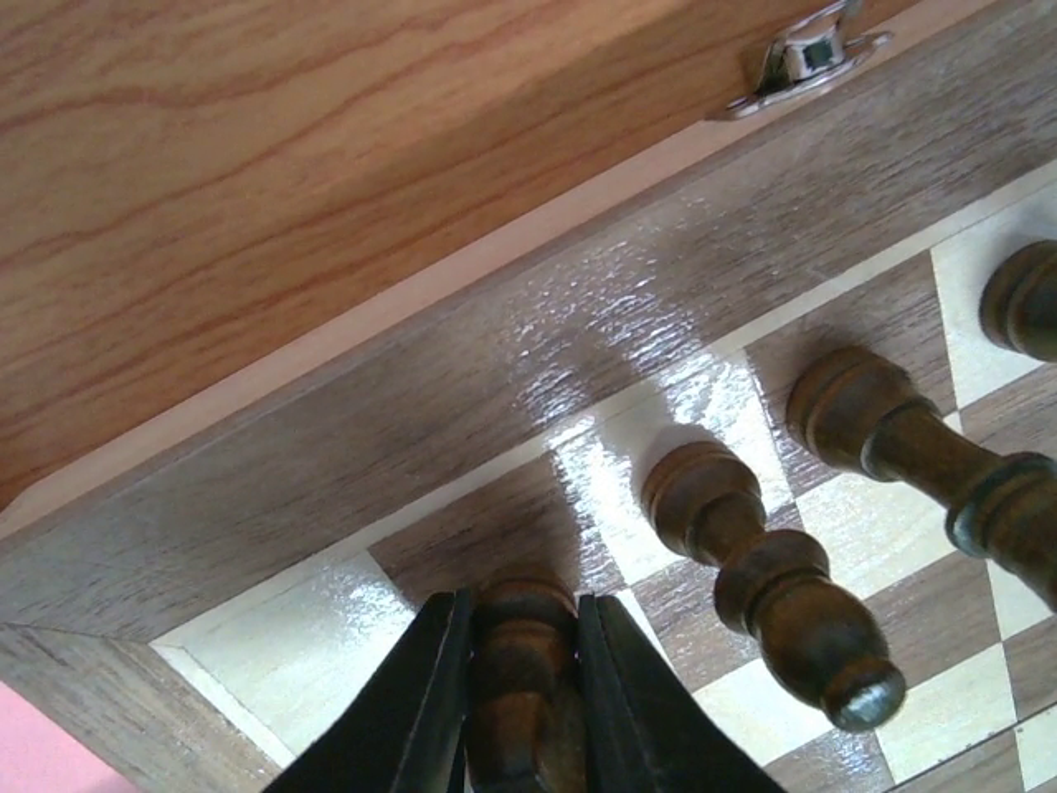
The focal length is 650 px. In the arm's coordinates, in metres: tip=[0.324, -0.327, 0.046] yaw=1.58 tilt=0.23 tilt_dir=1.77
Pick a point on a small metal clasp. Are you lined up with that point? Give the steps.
Small metal clasp: at (810, 53)
Where the gripper would land: (527, 632)
Offset right in the picture ≈ 0.045 m
Offset up in the picture ≈ 0.079 m
Picture right, in the arm's axes = (cos(yaw), sin(yaw)) = (cos(1.58), sin(1.58)) = (-0.009, 1.000)
Picture up, in the arm's axes = (-sin(yaw), cos(yaw)) = (-1.000, -0.009)
Move = offset right * picture right + offset up * picture up = 0.045 * (-0.009, 1.000) + 0.079 * (-1.000, -0.009) = (-0.079, 0.044) m
New position = tip + move = (0.324, -0.327) + (-0.079, 0.044) = (0.245, -0.283) m
Length of the move = sqrt((-0.079)^2 + 0.044^2) = 0.090 m
Lined up (within 0.02 m)? 0.090 >= 0.02, so no
